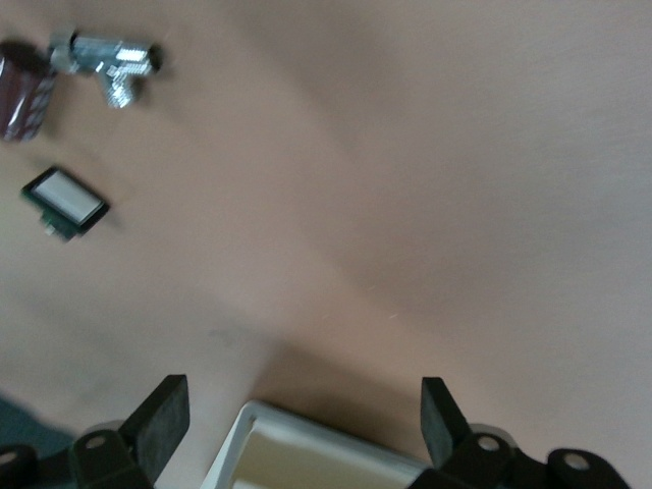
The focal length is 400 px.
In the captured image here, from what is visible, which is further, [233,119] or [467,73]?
[233,119]

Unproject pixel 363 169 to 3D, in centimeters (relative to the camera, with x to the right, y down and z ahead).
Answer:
(2.2, -5.1, 25.3)

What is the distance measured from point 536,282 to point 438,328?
86 millimetres

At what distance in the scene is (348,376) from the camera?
0.399 meters

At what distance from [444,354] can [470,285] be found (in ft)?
0.280

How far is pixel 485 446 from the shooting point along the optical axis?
0.103 metres

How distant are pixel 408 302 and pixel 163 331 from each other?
0.264m

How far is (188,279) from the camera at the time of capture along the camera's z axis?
356mm

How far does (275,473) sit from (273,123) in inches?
15.22

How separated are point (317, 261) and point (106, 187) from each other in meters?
0.175

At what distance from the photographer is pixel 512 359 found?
333 mm

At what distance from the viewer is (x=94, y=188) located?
1.019ft

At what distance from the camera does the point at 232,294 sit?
356 millimetres

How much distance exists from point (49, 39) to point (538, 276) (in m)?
0.338

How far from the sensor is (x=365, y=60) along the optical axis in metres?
0.212

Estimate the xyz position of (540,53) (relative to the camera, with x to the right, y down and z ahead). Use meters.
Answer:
(0.104, -0.096, 0.193)

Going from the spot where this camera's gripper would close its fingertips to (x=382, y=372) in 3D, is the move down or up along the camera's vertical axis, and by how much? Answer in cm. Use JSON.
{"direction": "down", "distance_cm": 5.8}

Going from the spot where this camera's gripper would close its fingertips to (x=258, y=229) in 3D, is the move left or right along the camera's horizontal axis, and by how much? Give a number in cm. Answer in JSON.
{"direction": "left", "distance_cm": 4.4}

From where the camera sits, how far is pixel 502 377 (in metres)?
0.352

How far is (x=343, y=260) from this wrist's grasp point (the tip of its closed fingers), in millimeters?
151

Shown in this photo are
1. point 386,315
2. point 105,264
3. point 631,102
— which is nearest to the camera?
point 631,102

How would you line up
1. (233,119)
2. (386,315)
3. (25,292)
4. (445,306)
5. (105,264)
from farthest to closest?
(25,292), (105,264), (386,315), (445,306), (233,119)

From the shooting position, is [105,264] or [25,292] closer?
[105,264]

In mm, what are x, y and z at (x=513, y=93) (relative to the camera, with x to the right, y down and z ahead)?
(97, -82, 207)

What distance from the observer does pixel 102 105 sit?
0.858 feet

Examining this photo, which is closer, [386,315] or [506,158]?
[506,158]

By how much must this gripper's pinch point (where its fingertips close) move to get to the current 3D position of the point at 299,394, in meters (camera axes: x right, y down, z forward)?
(-0.024, 0.102, 0.278)
